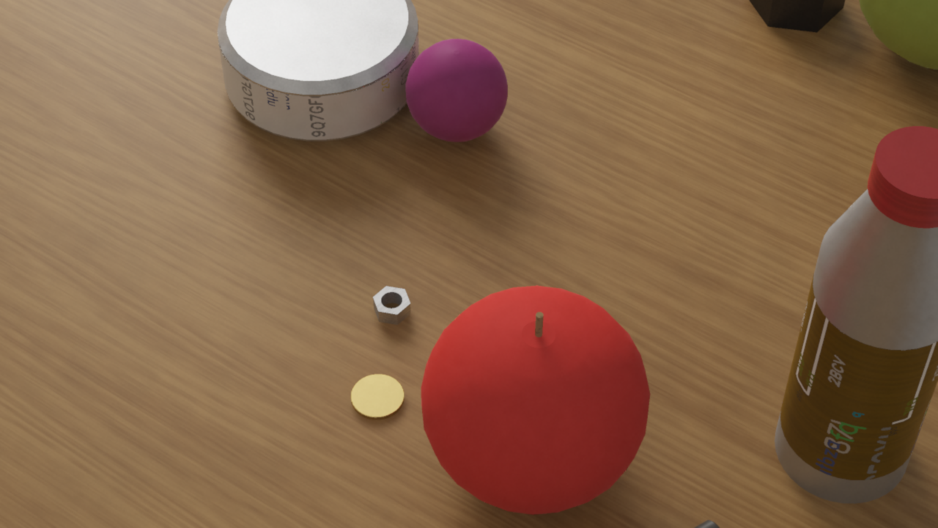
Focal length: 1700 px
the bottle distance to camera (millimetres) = 533
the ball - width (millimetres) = 42
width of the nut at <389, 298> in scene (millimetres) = 14
